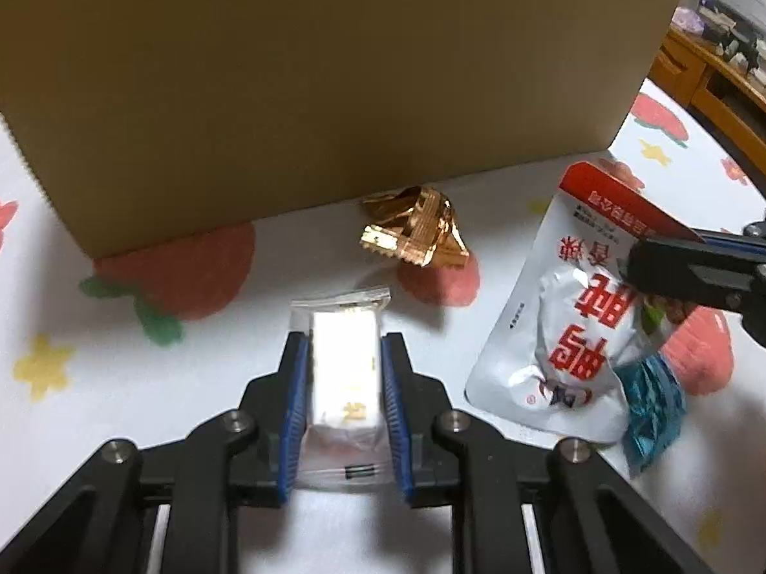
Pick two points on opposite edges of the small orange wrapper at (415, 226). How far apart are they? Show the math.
Physical span ≈ 3.1 cm
Edge pixels: (368, 224), (457, 228)
Span in pixels = √((457 − 368)² + (228 − 224)²) = 89 px
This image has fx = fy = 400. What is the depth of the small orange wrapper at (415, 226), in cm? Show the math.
Depth = focal length × physical span / span in pixels = 400 × 3.1 / 89 = 13.9 cm
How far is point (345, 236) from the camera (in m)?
0.17
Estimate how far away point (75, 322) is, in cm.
13.3
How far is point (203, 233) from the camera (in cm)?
16.3
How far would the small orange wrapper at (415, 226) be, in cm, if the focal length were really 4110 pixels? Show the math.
Depth = focal length × physical span / span in pixels = 4110 × 3.1 / 89 = 143.2 cm
